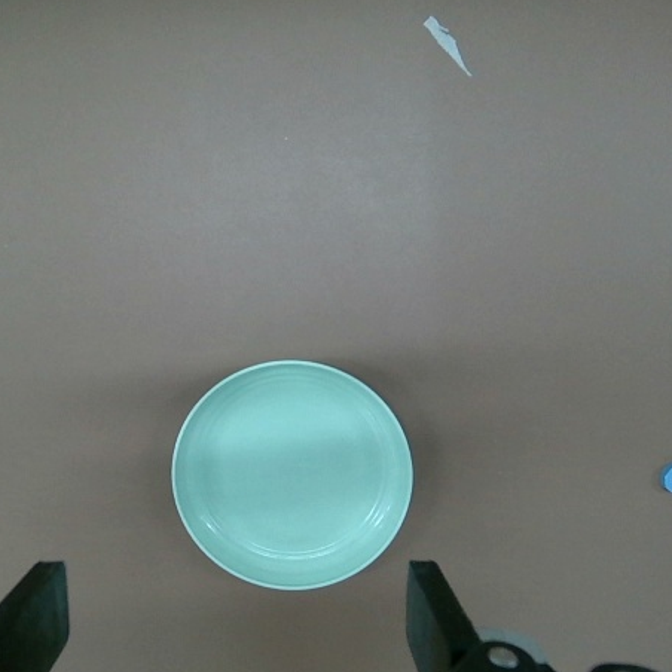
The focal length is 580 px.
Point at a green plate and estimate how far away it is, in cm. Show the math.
Position in the image: (292, 467)
Edges: (173, 475), (412, 475)
Span in pixels = 412 - 173 = 239 px
Real span ~ 19.6 cm
Distance = focal length * real span / span in pixels = 580 * 19.6 / 239 = 47.6 cm
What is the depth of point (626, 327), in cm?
47.0
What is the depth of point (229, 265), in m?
0.476
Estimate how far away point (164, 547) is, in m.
0.513
